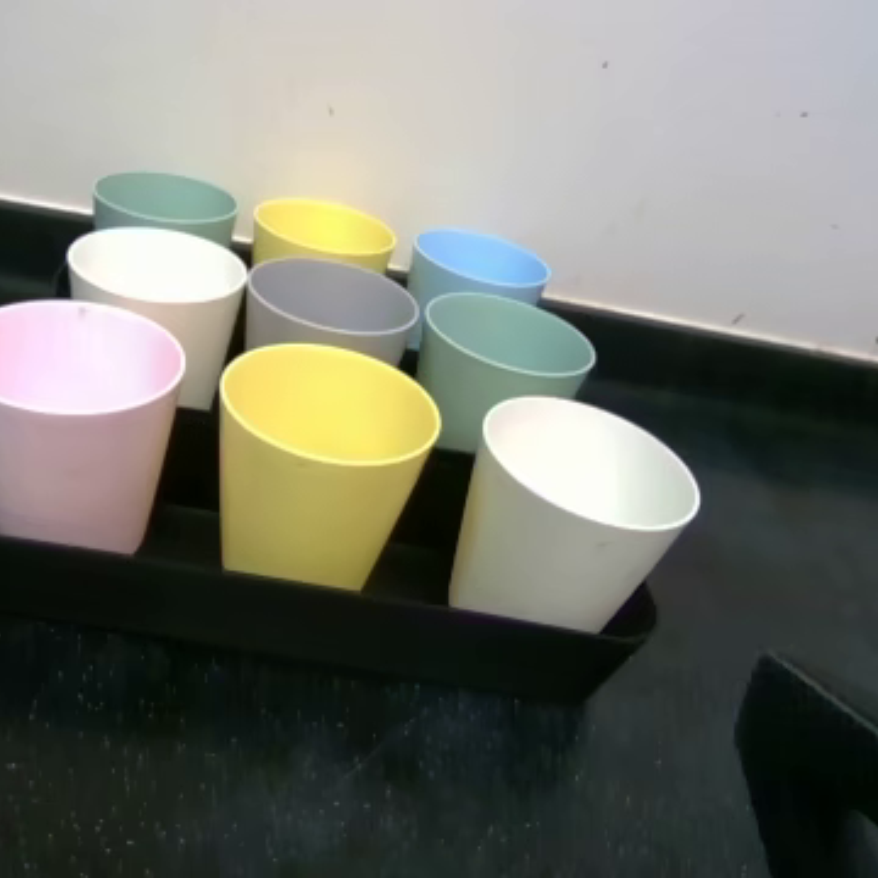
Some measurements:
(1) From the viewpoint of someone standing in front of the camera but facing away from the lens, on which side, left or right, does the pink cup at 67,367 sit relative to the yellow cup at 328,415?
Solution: Left
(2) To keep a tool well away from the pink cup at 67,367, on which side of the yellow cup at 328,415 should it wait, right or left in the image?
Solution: Right
